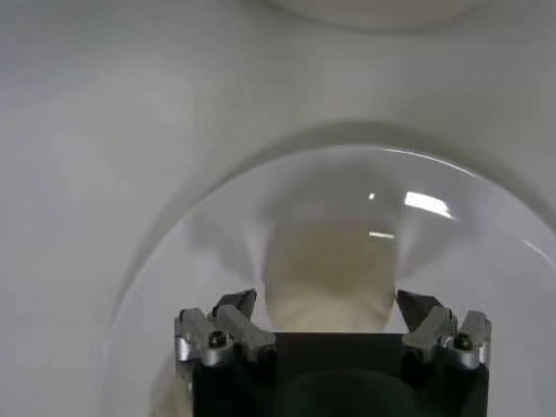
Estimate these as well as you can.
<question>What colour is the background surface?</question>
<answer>Pale grey or white</answer>
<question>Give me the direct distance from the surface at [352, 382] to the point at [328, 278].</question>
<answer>The vector from the surface at [352, 382] to the point at [328, 278] has a length of 11.1 centimeters.</answer>
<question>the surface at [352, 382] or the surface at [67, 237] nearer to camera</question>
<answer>Out of the surface at [352, 382] and the surface at [67, 237], closest to the camera is the surface at [352, 382].</answer>
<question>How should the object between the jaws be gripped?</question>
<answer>Close the jaws gently on both sides of it to avoid squashing or damaging it.</answer>
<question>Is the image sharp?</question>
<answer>No, it's rather soft</answer>
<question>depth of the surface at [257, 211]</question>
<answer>The distance between the lens and the surface at [257, 211] is 23.3 centimeters.</answer>
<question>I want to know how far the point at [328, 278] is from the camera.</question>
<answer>The depth of the point at [328, 278] is 23.8 centimeters.</answer>
